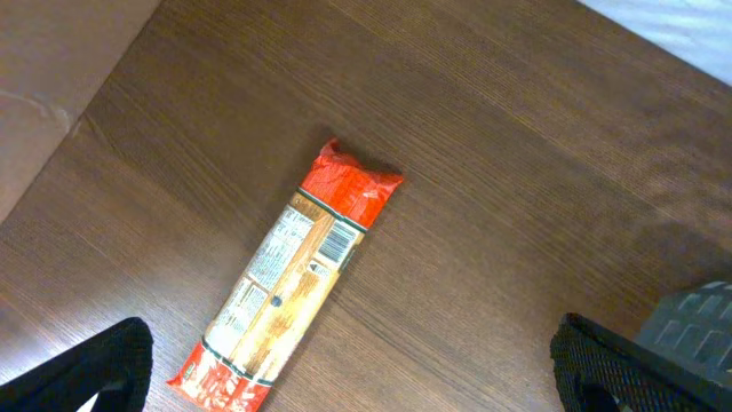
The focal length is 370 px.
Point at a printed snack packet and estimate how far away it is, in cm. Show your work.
Pixel: (245, 348)
Edge pixels: (252, 259), (320, 304)
Size in the image = √((320 - 252)² + (304 - 259)²) = 82 px
Actual size ≈ 8.2 cm
Depth = focal length × actual size / size in the image = 370 × 8.2 / 82 = 37.0 cm
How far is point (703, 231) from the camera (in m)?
0.369
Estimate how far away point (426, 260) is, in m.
0.386
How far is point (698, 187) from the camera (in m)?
0.374
